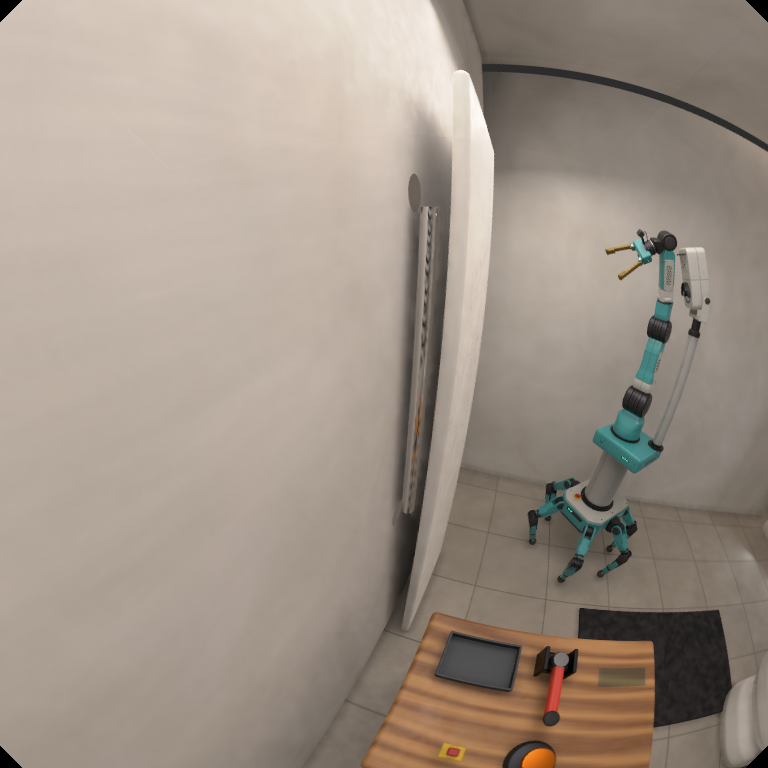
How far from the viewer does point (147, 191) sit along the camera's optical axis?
129 millimetres

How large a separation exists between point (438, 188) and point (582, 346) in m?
1.464

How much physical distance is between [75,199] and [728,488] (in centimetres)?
336.1

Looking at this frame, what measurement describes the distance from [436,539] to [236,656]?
3.153 ft

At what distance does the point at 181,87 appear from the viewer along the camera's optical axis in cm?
11.2

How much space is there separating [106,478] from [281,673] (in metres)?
0.494

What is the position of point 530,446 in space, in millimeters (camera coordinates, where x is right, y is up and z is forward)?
(1017, -434, 2020)

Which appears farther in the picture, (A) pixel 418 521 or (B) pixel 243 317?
(A) pixel 418 521

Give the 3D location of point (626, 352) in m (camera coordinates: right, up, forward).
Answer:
(1.468, 0.191, 1.531)

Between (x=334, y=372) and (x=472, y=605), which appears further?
(x=472, y=605)

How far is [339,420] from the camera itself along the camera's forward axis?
43.2 cm

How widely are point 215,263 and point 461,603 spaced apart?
1685 mm

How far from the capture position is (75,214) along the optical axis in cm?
9.2

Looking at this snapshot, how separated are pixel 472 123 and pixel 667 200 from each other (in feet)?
5.543

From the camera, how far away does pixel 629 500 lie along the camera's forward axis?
1.813 metres

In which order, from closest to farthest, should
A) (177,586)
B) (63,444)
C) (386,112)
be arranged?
(63,444)
(177,586)
(386,112)

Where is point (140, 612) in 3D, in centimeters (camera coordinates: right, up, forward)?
(-19.3, -18.1, 15.2)

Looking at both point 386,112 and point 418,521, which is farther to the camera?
point 418,521

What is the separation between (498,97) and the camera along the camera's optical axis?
124.0cm

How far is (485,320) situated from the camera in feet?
6.042

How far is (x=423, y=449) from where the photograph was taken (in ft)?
3.367

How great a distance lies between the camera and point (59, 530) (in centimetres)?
10.3

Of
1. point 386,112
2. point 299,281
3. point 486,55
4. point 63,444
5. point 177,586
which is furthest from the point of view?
point 486,55
